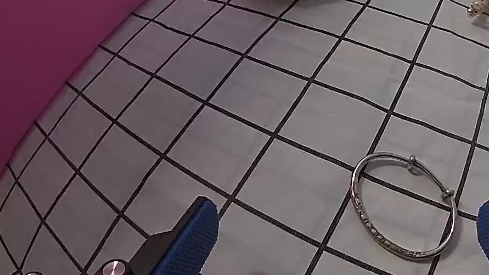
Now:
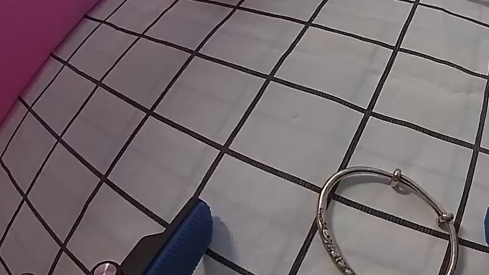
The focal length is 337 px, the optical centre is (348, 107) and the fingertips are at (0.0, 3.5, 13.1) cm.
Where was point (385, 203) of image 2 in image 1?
[403, 181]
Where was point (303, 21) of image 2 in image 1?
[336, 35]
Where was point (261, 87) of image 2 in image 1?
[304, 87]
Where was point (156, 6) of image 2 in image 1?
[203, 10]
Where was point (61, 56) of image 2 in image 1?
[110, 48]
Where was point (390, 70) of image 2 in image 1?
[407, 80]
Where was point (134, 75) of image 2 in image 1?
[188, 70]
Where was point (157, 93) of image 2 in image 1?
[211, 86]
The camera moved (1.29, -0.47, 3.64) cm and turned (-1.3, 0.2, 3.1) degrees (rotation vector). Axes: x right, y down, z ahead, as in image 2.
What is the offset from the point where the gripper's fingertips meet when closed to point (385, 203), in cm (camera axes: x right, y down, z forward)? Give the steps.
In image 1: (403, 181)
Lens distortion: small
Without the rotation = (403, 181) rotated by (1.3, -0.2, -3.1) degrees = (405, 170)
Disparity in y = 170 - 203 = -33 px
Pixels from centre = 170 - 107 = 63 px
Depth = (focal length * move down - pixels from centre * move ahead) / disparity = (337 * (-0.47) - 63 * 3.64) / (-33) = (-158.39 - 229.32) / (-33) = -387.71 / (-33) = 11.7 cm
Right of the camera = (x - centre x) * depth / focal length = (385 - 348) * 11.7 / 337 = 1.3 cm
Down from the camera = (y - centre y) * depth / focal length = (203 - 107) * 11.7 / 337 = 3.3 cm
From the fingertips = (right, down, depth) - fingertips = (1.3, 3.3, 11.7) - (0.0, 3.5, 13.1) = (1.3, -0.2, -1.4) cm
Between the fingers? yes
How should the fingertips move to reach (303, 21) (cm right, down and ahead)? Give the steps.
In image 1: (336, 35)
Lens distortion: small
Without the rotation = (336, 35) rotated by (1.3, -0.2, -3.1) degrees = (331, 28)
Disparity in x = 331 - 303 = 28 px
Pixels from centre = 331 - 348 = -17 px
Depth = (focal length * move right - pixels from centre * move ahead) / disparity = (337 * 1.29 - (-17) * 3.64) / 28 = (434.73 - (-61.88)) / 28 = 496.61 / 28 = 17.7 cm
Right of the camera ~ -2.5 cm
Down from the camera ~ -4.7 cm
From the fingertips = (right, down, depth) - fingertips = (-2.5, -4.7, 17.7) - (0.0, 3.5, 13.1) = (-2.5, -8.2, 4.6) cm
Between the fingers? no
